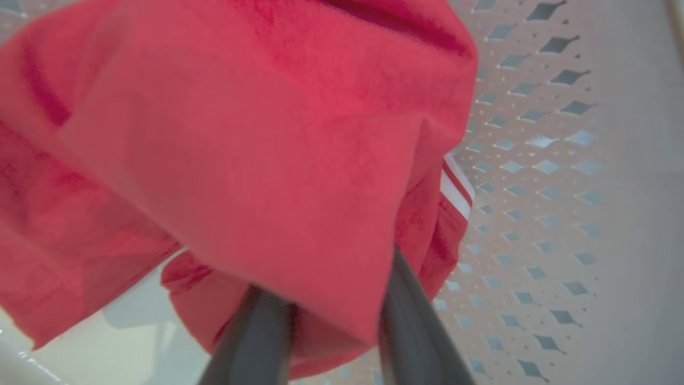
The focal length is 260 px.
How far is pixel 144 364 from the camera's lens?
14.5 cm

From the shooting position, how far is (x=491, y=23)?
0.299 ft

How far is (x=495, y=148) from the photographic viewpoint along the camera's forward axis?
12.2cm

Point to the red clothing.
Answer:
(267, 134)

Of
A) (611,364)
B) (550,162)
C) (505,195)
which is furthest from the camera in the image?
(505,195)

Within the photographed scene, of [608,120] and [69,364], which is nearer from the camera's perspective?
[608,120]

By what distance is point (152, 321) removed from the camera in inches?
5.54

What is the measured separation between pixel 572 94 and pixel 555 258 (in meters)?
0.066

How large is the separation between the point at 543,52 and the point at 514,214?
7.2 cm

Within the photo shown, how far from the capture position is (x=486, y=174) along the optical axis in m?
0.132

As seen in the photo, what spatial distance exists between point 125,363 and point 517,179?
0.233 m

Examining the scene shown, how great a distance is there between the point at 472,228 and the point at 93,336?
0.214 metres

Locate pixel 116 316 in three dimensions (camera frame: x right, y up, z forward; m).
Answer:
(-0.122, -0.071, 0.135)

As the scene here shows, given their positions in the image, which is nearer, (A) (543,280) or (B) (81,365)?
(A) (543,280)

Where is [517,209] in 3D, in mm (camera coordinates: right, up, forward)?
(83, -12, 123)

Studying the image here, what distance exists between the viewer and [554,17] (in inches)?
3.08

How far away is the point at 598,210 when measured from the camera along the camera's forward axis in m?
0.097

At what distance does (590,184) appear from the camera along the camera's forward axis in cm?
9.7
